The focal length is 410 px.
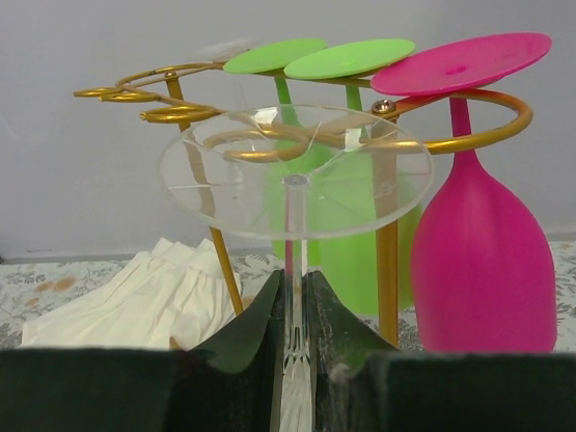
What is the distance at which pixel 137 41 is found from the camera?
1.833 feet

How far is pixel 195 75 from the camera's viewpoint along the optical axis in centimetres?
56.9

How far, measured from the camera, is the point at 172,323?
0.512m

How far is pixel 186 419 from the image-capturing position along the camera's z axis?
39 mm

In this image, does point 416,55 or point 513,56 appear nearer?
point 513,56

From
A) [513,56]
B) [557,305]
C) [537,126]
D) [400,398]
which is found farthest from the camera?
[537,126]

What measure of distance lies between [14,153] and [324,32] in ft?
1.854

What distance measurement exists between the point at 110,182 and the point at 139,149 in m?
0.097

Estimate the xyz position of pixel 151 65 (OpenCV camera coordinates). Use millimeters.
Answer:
(-190, -208, 574)

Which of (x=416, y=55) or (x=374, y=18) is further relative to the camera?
(x=374, y=18)

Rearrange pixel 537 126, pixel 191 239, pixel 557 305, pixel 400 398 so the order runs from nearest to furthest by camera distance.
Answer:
pixel 400 398
pixel 557 305
pixel 537 126
pixel 191 239

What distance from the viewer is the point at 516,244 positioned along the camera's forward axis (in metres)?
0.194

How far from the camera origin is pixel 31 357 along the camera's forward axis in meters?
0.035

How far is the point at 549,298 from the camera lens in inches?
8.16

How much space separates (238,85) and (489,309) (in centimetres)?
46.1

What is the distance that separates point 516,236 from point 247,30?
44.2 cm

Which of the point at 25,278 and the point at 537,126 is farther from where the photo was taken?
the point at 25,278

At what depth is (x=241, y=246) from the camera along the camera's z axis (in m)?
0.711

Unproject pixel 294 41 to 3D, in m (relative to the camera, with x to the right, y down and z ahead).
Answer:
(0.005, -0.134, 0.315)

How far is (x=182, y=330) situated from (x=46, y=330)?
0.669 feet

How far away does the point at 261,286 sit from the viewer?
23.96 inches

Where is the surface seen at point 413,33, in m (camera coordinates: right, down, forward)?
(0.151, -0.219, 0.488)

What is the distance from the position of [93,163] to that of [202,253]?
0.257 metres
